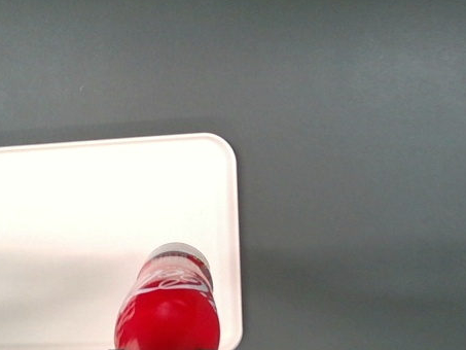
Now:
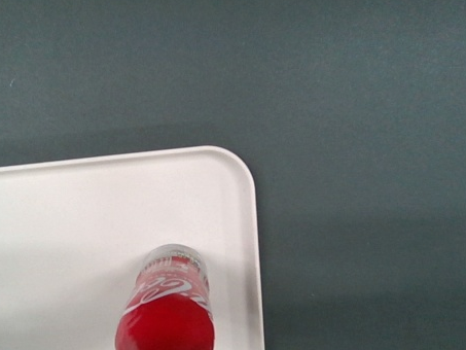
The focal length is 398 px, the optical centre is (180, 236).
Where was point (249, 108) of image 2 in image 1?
[233, 111]
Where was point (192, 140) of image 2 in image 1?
[195, 130]
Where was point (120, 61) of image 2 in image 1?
[151, 76]
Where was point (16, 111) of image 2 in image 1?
[82, 106]
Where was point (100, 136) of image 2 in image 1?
[134, 125]
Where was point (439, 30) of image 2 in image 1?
[361, 65]
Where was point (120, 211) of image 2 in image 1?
[145, 175]
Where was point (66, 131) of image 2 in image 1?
[113, 120]
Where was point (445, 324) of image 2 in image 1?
[364, 266]
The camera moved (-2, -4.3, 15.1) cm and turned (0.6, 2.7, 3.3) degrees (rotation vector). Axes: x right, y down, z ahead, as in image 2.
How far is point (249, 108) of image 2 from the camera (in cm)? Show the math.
In image 1: (233, 111)
Lens distortion: small
Without the rotation = (233, 111) rotated by (-0.6, -2.7, -3.3) degrees = (207, 114)
Parallax in x = 207 − 249 = -42 px
Pixels from centre = 207 − 180 = 27 px
Depth = (focal length × move right − pixels from centre × move ahead) / parallax = (398 × (-2) − 27 × 15.1) / (-42) = (-796 − 407.7) / (-42) = -1203.7 / (-42) = 28.7 cm
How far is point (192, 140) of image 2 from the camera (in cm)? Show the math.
In image 1: (195, 130)
Lens distortion: small
Without the rotation = (195, 130) rotated by (-0.6, -2.7, -3.3) degrees = (170, 134)
Parallax in x = 170 − 192 = -22 px
Pixels from centre = 170 − 180 = -10 px
Depth = (focal length × move right − pixels from centre × move ahead) / parallax = (398 × (-2) − (-10) × 15.1) / (-22) = (-796 − (-151)) / (-22) = -645 / (-22) = 29.3 cm
